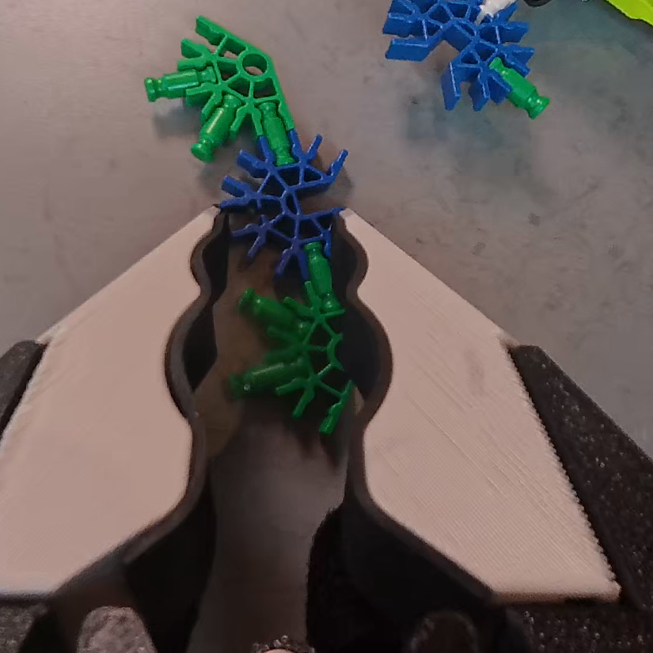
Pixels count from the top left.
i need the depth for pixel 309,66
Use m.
0.168 m from the camera.

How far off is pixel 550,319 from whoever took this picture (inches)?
It's about 6.6 in away.

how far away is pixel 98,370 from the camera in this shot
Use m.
Its depth is about 0.089 m.

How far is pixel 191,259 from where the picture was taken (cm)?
11.4 cm or so.

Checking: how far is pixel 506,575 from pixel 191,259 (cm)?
Around 7.3 cm, point to point.

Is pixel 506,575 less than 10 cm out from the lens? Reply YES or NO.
YES

